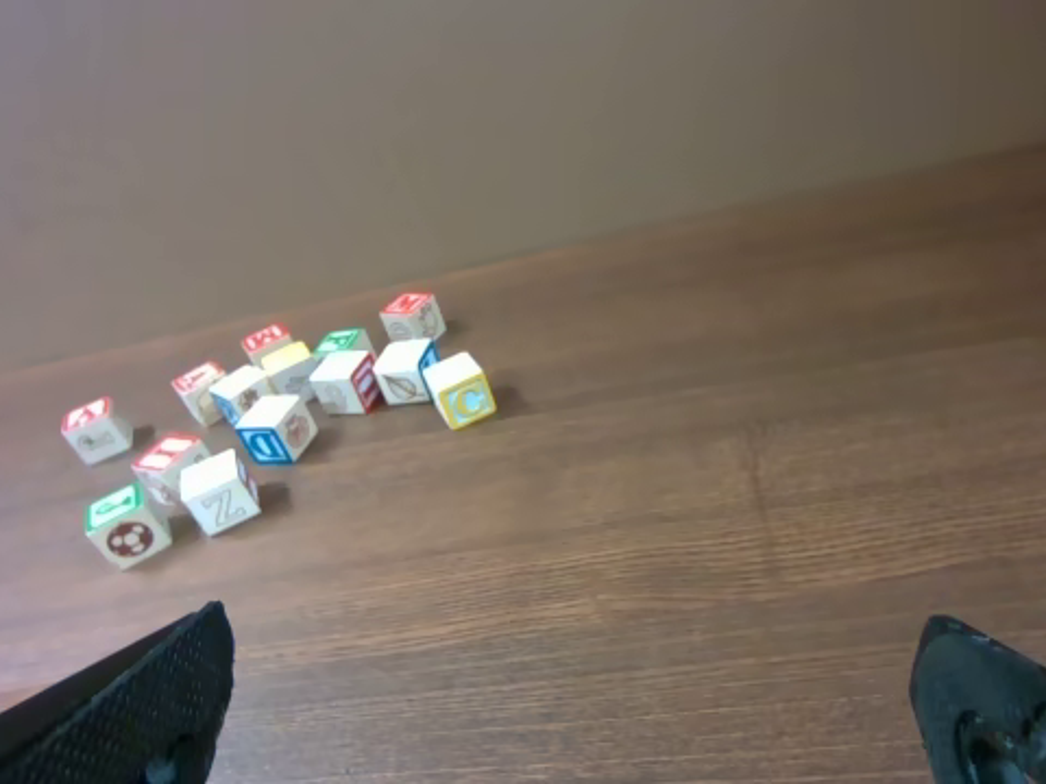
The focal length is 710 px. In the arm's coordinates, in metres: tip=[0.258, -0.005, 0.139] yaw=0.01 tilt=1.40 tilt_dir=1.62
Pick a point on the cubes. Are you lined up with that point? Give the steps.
Cubes: at (275, 417)
Going straight down, the gripper lands: below the picture
Gap right in the picture ≈ -0.209 m
Gap up in the picture ≈ 0.274 m
Picture right, in the arm's axes = (cos(yaw), sin(yaw)) = (cos(0.01), sin(0.01)) = (1.000, 0.010)
Picture up, in the arm's axes = (-sin(yaw), cos(yaw)) = (-0.010, 1.000)
Move = gap right * picture right + gap up * picture up = -0.209 * (1.000, 0.010) + 0.274 * (-0.010, 1.000) = (-0.212, 0.272) m
New position = tip + move = (0.258, -0.005) + (-0.212, 0.272) = (0.046, 0.267) m
Length of the move = sqrt((-0.212)^2 + 0.272^2) = 0.345 m
Lined up (within 0.02 m)? 0.345 >= 0.02, so no
